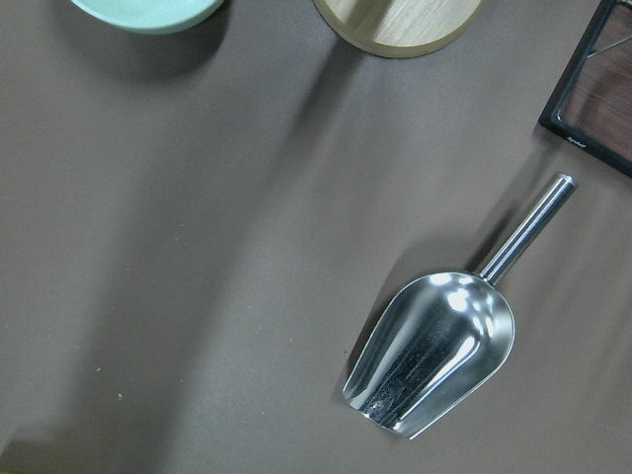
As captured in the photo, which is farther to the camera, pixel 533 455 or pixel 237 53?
pixel 533 455

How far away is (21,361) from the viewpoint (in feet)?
1.168

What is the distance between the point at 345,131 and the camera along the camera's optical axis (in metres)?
0.365

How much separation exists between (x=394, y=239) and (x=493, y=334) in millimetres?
104

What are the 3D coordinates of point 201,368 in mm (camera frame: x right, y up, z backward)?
(-93, -107, -367)

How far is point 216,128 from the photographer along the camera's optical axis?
358mm

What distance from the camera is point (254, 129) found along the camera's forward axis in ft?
1.180

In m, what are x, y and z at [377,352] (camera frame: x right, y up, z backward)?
(0.048, -0.092, -0.359)

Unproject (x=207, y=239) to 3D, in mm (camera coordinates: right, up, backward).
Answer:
(-87, -3, -362)

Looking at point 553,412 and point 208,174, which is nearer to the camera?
point 208,174

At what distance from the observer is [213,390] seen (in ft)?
1.211

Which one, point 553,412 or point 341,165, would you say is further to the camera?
point 553,412

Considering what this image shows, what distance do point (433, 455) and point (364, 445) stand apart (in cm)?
5.9

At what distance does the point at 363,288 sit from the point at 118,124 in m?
0.232

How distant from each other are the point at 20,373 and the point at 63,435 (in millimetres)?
60

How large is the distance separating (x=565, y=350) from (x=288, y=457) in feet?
0.823

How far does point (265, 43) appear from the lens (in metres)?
0.357

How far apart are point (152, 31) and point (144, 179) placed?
10.8cm

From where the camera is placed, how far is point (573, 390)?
0.392 m

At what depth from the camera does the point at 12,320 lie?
354mm

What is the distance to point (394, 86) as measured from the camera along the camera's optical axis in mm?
366
